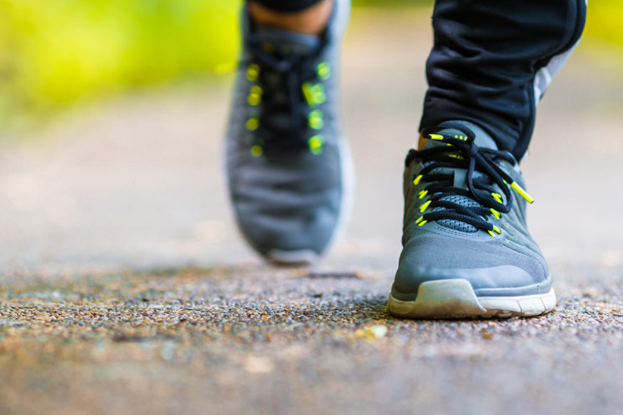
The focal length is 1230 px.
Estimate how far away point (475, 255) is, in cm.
77.0
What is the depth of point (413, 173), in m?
0.83
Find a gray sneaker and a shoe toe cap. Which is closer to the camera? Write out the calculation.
Gray sneaker: pixel (290, 138), depth ≈ 109.4 cm
Shoe toe cap: pixel (466, 265), depth ≈ 76.2 cm
Depths: 76.2 < 109.4
Closer: shoe toe cap
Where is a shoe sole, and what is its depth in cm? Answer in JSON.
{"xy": [466, 302], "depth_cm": 74.9}
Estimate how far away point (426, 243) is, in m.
0.78
